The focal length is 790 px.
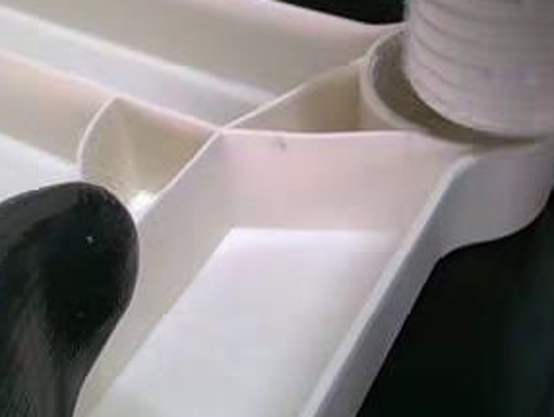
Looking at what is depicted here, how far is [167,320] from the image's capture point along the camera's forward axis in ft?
0.598

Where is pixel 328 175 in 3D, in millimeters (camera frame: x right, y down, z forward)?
(12, -8, 187)

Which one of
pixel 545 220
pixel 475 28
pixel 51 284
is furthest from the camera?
pixel 545 220

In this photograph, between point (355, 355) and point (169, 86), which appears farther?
point (169, 86)

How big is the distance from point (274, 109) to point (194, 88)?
48mm

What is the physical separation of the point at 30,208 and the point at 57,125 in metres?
0.143

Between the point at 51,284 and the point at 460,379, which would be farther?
the point at 460,379

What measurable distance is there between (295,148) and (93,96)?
0.066 m

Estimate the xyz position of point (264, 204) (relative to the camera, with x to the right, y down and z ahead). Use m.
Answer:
(-0.003, -0.001, 0.195)

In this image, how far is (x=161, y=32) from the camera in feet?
0.808

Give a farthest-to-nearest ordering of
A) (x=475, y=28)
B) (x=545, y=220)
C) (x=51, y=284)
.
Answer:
(x=545, y=220), (x=475, y=28), (x=51, y=284)

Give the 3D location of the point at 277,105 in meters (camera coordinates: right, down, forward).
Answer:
(0.000, -0.026, 0.201)

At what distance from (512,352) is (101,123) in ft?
0.383

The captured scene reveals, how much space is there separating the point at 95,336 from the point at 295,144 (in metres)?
0.102

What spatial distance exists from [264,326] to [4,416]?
0.383 ft

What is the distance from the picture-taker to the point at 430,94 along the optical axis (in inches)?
6.48

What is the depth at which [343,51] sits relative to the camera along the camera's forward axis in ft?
0.712

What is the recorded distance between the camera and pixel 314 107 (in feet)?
0.670

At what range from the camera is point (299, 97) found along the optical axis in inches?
8.00

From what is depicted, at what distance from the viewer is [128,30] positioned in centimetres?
25.2

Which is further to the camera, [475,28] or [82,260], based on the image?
[475,28]

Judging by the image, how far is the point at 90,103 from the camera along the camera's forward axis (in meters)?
0.218

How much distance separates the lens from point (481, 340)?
0.589ft
